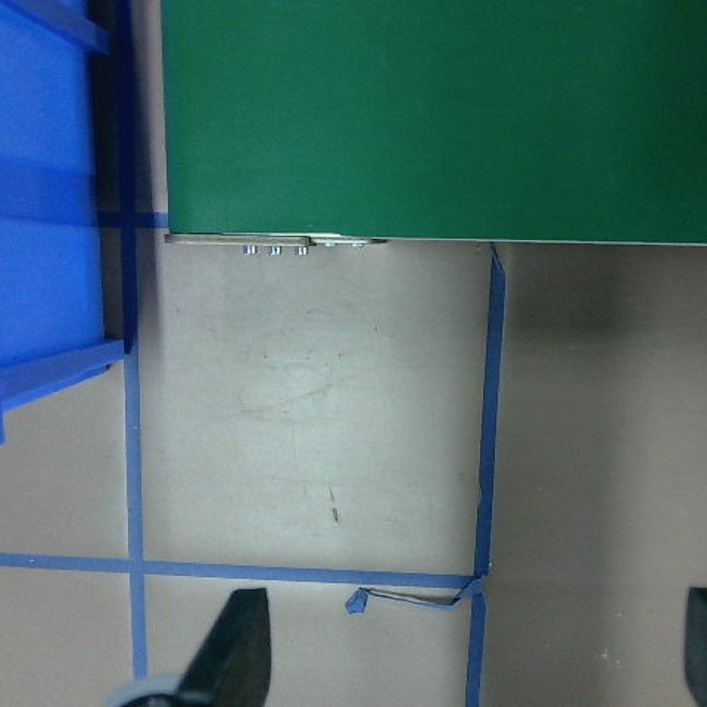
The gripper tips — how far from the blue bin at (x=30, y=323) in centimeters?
31.1

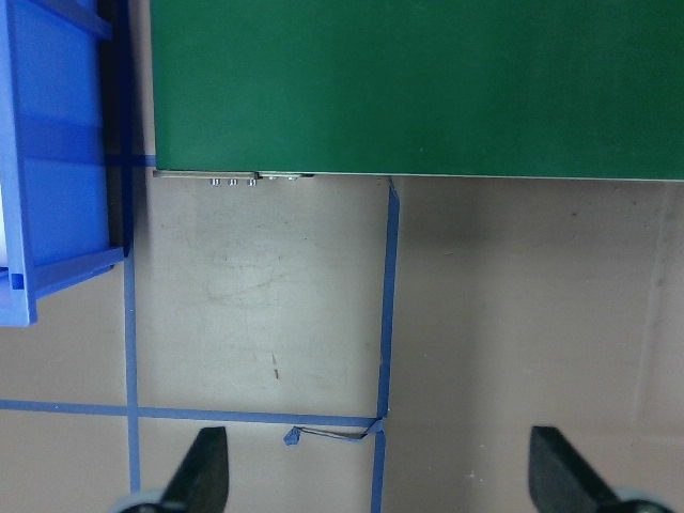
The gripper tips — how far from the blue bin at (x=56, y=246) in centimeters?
31.1

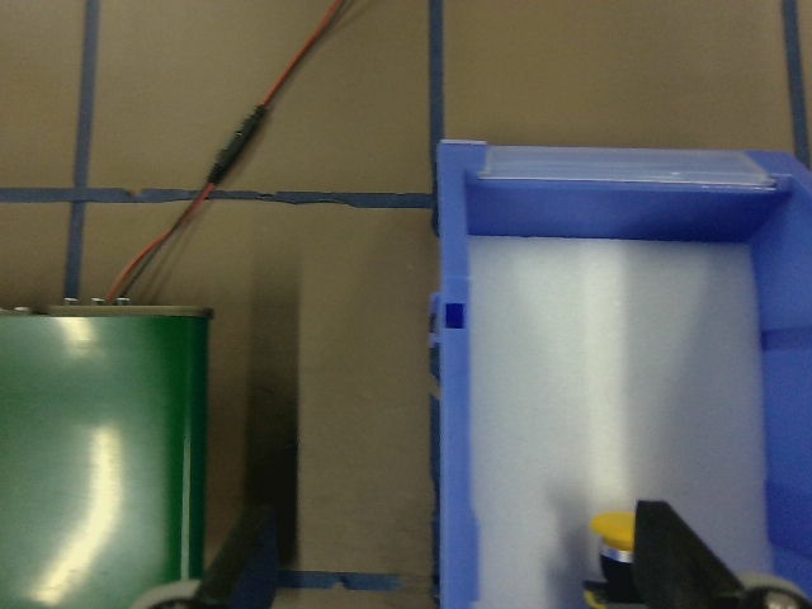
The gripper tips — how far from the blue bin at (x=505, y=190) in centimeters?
20.3

